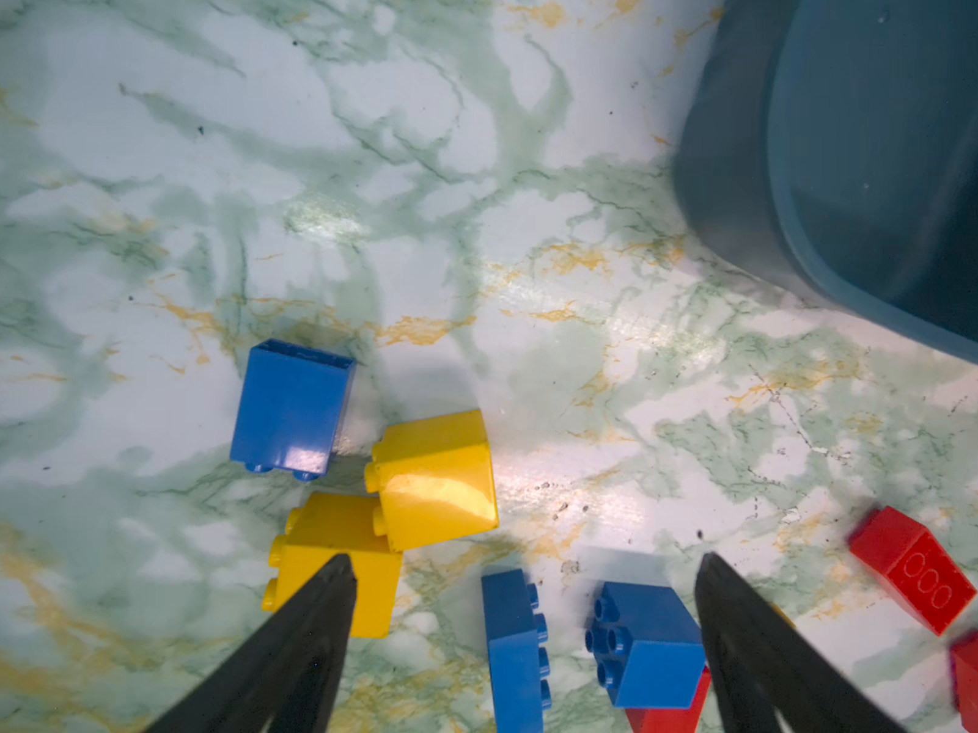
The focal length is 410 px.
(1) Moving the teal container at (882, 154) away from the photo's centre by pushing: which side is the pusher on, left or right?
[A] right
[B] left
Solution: B
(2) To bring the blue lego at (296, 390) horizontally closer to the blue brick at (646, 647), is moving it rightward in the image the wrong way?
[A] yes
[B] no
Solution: B
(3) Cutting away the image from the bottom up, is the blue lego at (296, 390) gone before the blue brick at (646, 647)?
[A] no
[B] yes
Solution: A
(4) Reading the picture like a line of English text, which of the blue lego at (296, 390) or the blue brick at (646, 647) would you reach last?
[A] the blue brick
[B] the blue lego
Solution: A
